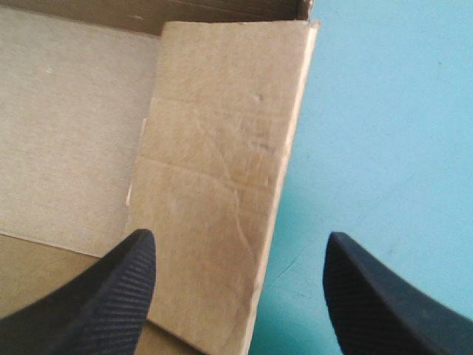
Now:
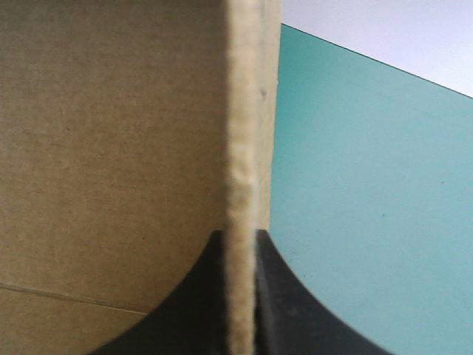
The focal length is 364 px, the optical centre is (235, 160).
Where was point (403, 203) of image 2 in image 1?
[465, 37]
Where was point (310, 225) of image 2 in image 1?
[312, 78]
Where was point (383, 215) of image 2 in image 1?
[431, 58]
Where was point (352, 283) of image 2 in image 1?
[369, 162]
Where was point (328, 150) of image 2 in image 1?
out of view
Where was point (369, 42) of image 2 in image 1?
out of view
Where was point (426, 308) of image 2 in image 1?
out of view
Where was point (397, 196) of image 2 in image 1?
[458, 26]
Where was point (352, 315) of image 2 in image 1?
[363, 206]
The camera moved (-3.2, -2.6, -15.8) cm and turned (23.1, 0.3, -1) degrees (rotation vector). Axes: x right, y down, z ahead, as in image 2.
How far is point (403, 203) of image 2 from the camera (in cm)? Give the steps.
In image 1: (465, 37)
Lens distortion: small
Corrected for the turn = (465, 37) rotated by (-23.1, -0.3, 1) degrees = (452, 192)
Parallax in x = 452 − 403 = 49 px
Pixels from centre = 452 − 235 = 217 px
Depth = (focal length × move right − pixels from centre × move ahead) ÷ parallax = (364 × (-3.2) − 217 × (-15.8)) ÷ 49 = (-1164.8 − (-3428.6)) ÷ 49 = 2263.8 ÷ 49 = 46.2 cm
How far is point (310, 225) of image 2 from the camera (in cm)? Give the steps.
In image 1: (312, 78)
Lens distortion: small
Corrected for the turn = (312, 78) rotated by (-23.1, -0.3, 1) degrees = (310, 228)
Parallax in y = 228 − 225 = 3 px, too small to triangulate
Estimated depth ≈ 44.9 cm
